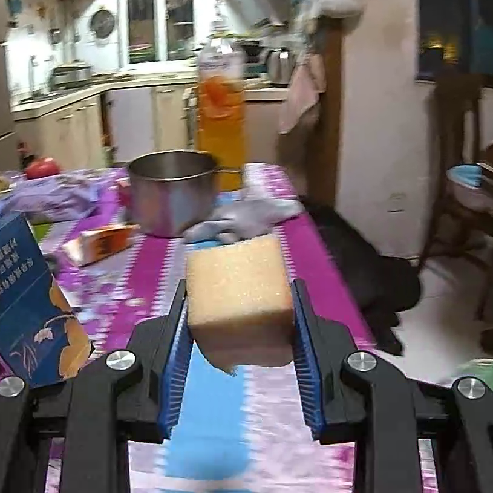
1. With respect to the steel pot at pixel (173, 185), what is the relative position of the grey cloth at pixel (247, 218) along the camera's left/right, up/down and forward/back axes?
Right: 9.7 centimetres, down: 4.3 centimetres and forward: 1.3 centimetres
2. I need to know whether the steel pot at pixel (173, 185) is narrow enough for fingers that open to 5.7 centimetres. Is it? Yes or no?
No
